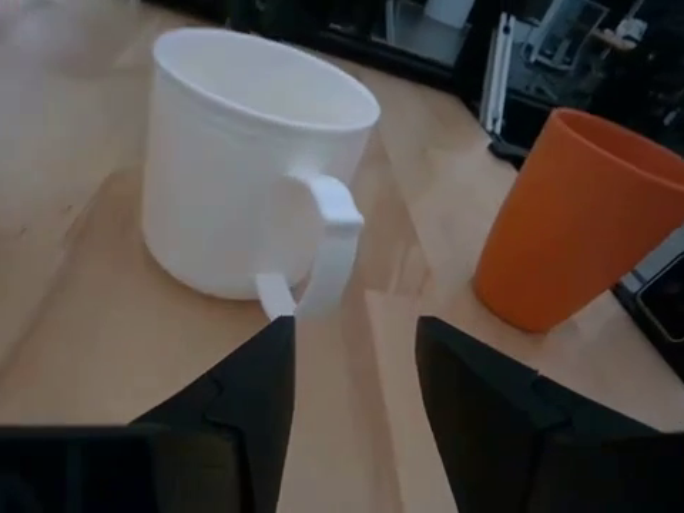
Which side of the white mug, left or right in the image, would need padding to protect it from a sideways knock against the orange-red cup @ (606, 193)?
right
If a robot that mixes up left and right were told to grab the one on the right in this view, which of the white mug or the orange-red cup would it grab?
the white mug
